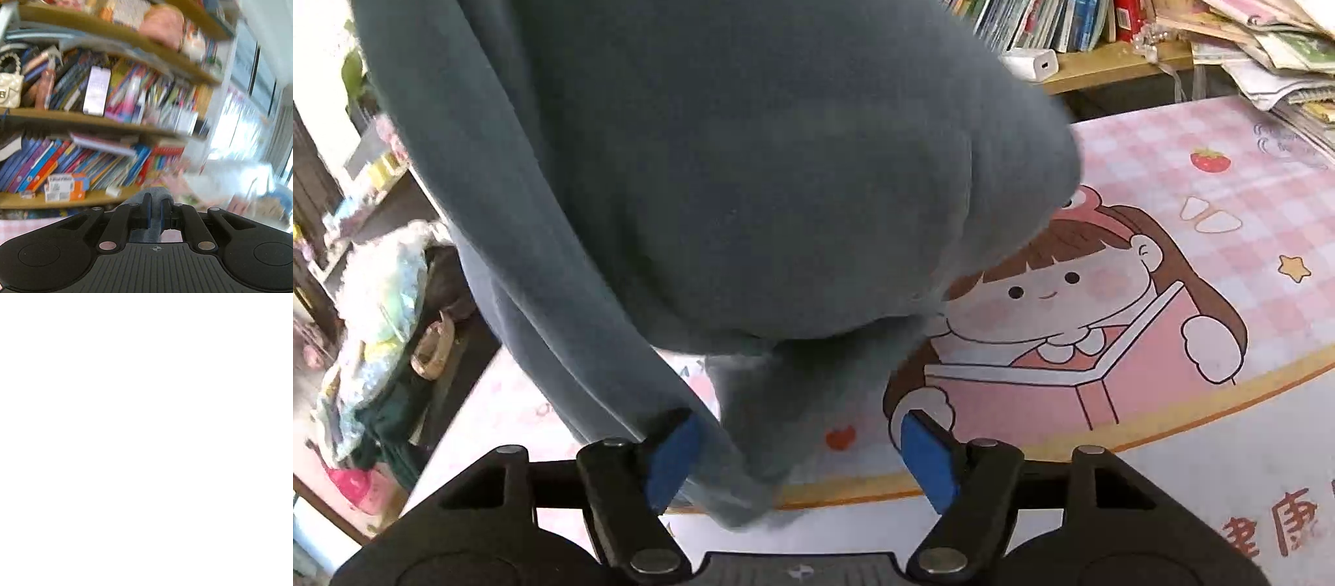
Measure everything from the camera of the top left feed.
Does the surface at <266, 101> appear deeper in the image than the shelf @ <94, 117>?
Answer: yes
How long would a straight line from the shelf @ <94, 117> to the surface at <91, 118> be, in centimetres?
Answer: I get 0.8 cm.
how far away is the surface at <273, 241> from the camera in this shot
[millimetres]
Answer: Depth: 48 mm.
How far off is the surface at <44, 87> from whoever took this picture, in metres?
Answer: 0.371 m, roughly.
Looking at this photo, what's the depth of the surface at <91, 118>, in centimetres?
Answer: Around 47.1 cm.
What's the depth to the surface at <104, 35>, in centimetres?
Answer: The surface at <104, 35> sits about 38.4 cm away.
